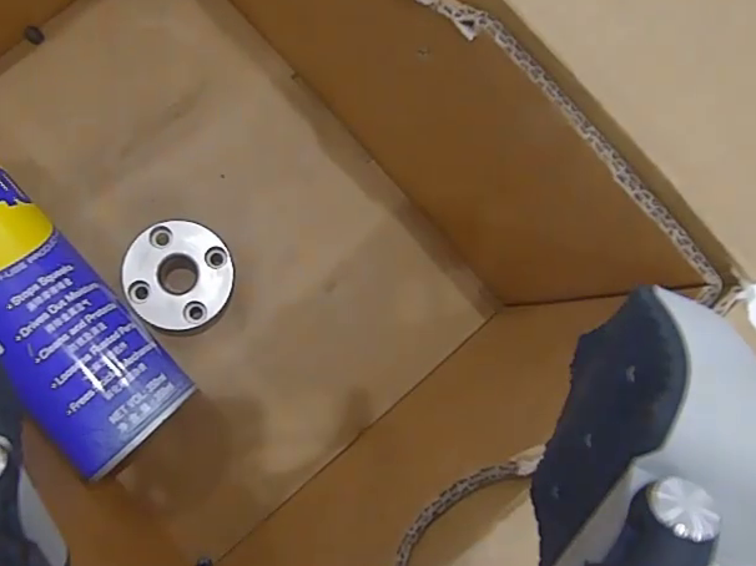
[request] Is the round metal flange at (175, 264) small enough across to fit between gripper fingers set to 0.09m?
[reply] Yes
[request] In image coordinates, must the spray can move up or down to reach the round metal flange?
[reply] Up
